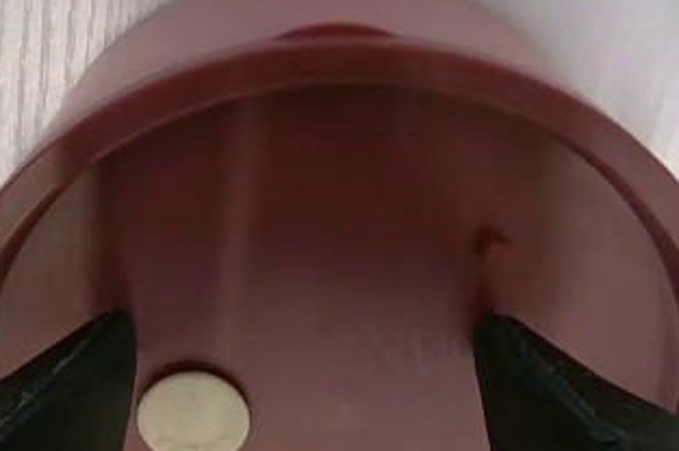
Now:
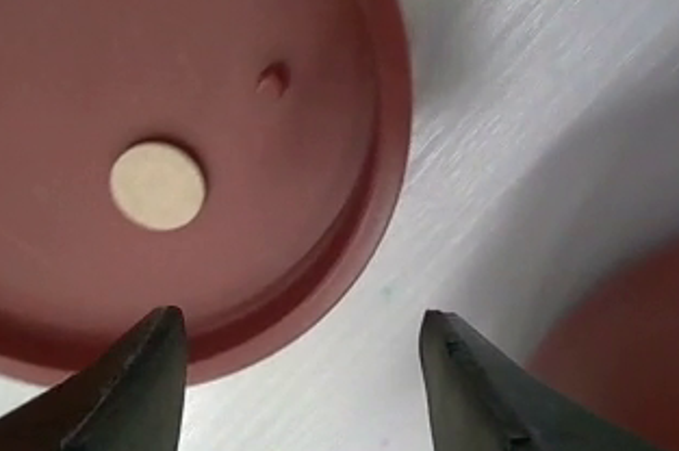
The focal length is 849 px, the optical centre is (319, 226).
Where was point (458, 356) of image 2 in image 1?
on the gripper
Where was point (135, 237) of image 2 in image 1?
out of view
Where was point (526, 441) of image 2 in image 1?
on the gripper
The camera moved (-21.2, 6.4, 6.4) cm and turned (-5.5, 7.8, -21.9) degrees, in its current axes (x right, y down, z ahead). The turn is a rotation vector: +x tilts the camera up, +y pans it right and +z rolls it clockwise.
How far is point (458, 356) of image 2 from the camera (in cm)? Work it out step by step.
In image 1: it moves with the camera, so can't triangulate
Depth by eye ≈ 12.2 cm
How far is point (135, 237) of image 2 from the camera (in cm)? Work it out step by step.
In image 1: out of view, so can't triangulate
Depth by eye ≈ 19.6 cm
